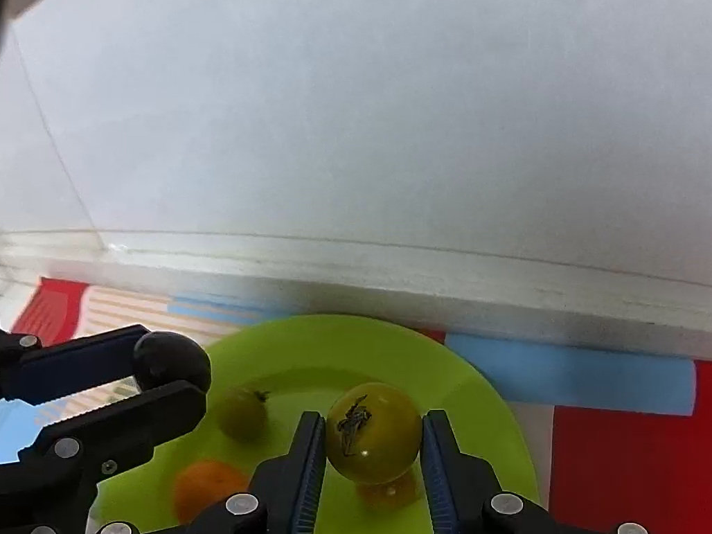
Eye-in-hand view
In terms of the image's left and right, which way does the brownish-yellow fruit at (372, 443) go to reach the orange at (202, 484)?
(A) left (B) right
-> (A)
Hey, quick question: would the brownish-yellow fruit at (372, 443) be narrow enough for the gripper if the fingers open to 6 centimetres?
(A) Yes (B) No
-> (A)
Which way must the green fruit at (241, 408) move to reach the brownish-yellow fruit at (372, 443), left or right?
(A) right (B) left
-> (A)
